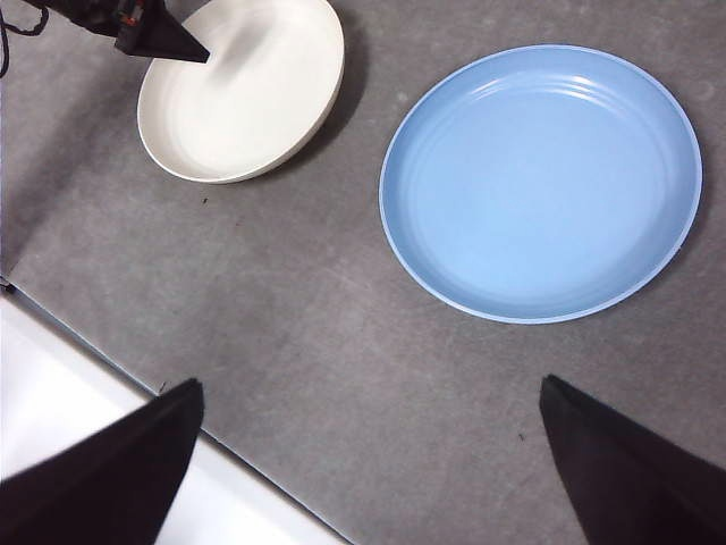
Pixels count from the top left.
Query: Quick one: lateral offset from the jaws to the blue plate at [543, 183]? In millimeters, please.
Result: 118 mm to the right to line up with the blue plate at [543, 183].
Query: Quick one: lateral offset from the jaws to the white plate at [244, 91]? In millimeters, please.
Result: 115 mm to the left to line up with the white plate at [244, 91].
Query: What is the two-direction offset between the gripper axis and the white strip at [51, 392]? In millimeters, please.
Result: In the gripper's own frame, pointing the fingers straight at the white strip at [51, 392] calls for a shift of 265 mm to the left and 175 mm down.
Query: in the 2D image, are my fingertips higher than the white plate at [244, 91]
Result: Nope.
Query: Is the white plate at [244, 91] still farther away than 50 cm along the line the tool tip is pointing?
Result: Nope.
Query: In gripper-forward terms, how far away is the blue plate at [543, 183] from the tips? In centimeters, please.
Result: Around 24.7 cm forward.
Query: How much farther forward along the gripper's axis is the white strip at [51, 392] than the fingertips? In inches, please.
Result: It's 10.1 in.
